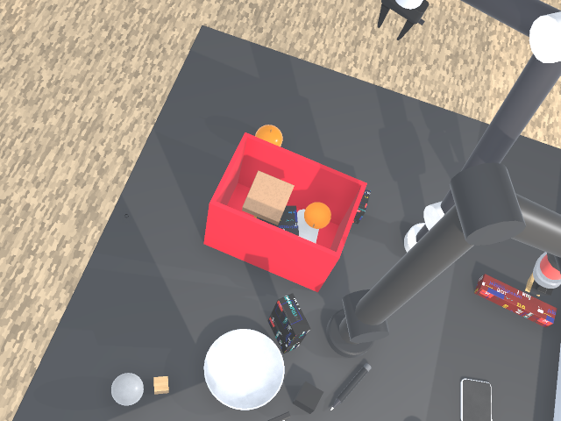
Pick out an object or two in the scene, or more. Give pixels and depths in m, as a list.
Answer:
- bowl (244,369): 1.486 m
- ball (127,388): 1.369 m

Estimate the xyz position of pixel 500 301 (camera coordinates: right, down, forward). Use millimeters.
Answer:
(545, 224, 1641)

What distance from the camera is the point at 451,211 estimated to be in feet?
3.313

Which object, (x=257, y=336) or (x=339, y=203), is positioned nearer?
(x=257, y=336)

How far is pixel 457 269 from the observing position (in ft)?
5.536

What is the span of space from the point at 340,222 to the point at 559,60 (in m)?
0.728

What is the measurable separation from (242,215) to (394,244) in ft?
1.544

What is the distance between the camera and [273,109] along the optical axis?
1.816 m

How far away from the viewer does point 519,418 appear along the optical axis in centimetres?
154.1

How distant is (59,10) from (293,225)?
68.23 inches

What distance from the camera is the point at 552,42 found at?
1.043 meters

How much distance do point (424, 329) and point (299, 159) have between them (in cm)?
51.5

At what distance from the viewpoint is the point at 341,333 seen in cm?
151.6

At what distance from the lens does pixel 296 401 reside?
1441 mm

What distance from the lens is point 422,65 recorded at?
9.509 feet

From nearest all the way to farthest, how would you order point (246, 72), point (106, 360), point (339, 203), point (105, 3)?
point (106, 360), point (339, 203), point (246, 72), point (105, 3)

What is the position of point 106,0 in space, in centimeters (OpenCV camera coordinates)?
(-72.9, -87.9, 278.1)
